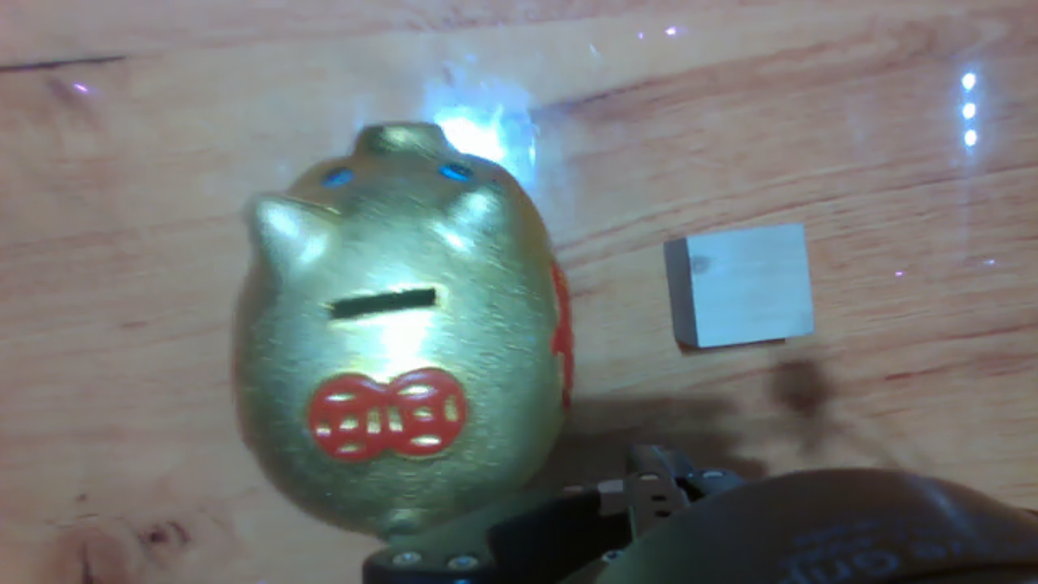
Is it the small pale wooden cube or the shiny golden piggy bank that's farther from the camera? The small pale wooden cube
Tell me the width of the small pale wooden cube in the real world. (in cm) 6.2 cm
